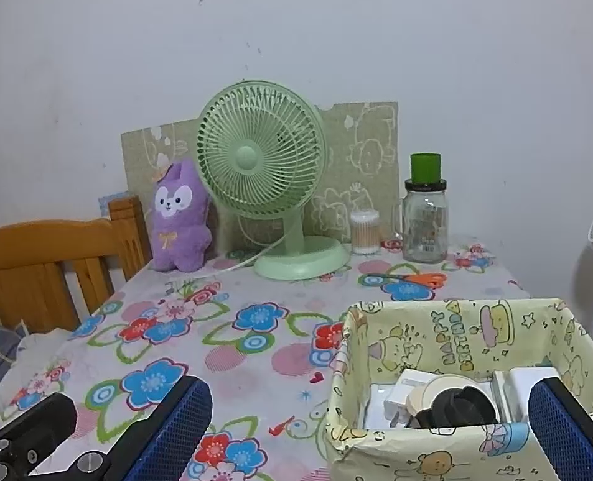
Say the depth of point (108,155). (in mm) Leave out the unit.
797

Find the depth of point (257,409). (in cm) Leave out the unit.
34.8

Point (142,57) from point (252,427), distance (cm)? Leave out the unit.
75.3

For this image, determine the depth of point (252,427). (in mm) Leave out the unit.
325

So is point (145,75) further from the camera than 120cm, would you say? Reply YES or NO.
NO

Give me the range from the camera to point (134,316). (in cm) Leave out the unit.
57.1

